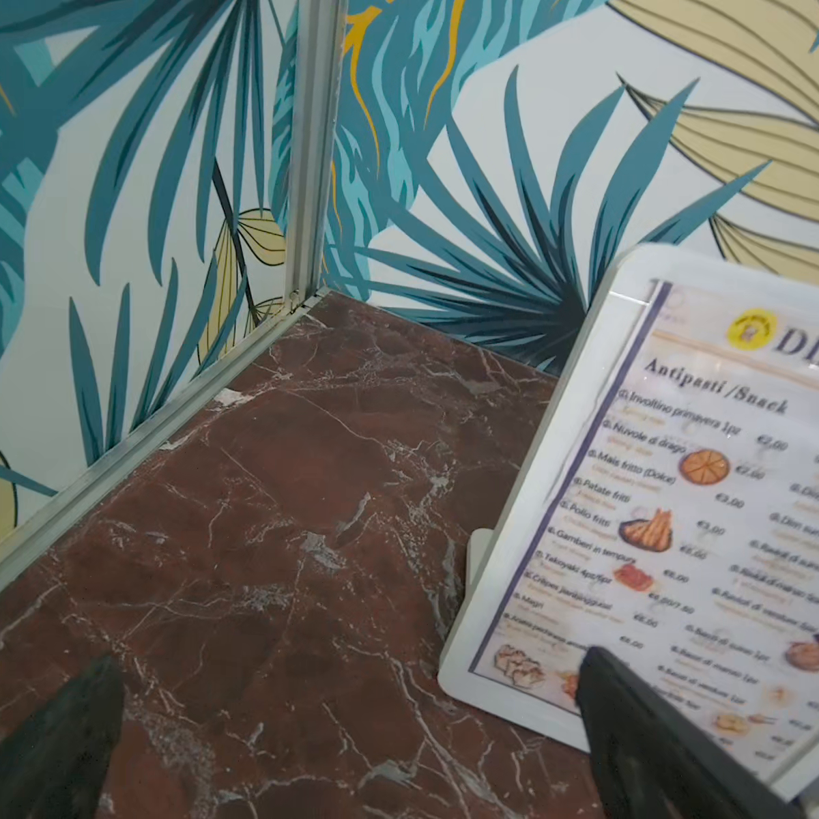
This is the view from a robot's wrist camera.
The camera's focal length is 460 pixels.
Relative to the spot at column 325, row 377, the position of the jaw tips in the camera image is lower.
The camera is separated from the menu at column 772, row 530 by 174 mm.
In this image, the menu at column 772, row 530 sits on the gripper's right.
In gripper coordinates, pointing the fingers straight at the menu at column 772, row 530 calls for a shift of 160 mm to the right and 29 mm down.
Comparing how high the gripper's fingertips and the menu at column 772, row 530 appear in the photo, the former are lower.
